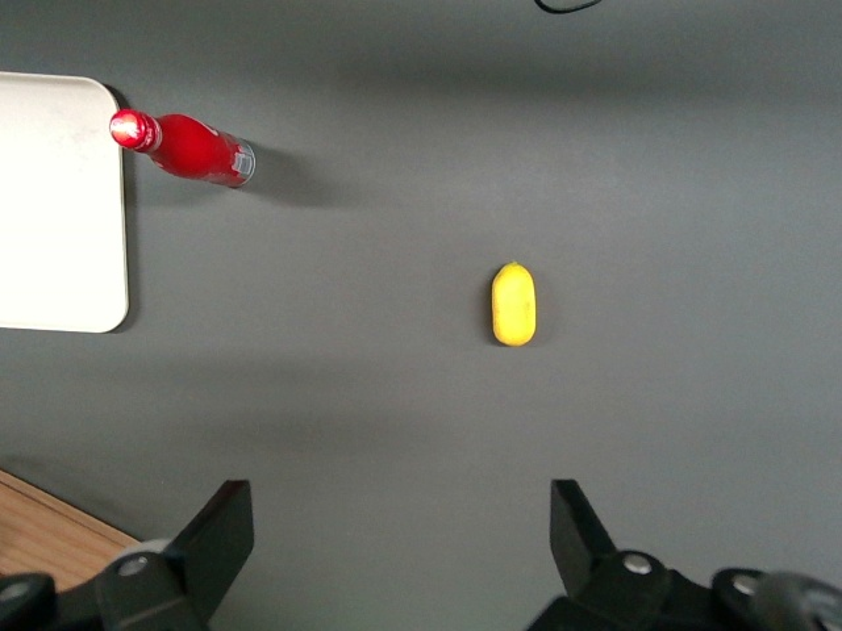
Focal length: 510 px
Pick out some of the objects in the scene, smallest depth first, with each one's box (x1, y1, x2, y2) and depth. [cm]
red bottle: [109, 109, 255, 187]; 39.9 cm
yellow toy fruit: [492, 262, 537, 347]; 51.2 cm
white tray: [0, 72, 128, 333]; 55.0 cm
brown wooden board: [0, 471, 137, 590]; 56.4 cm

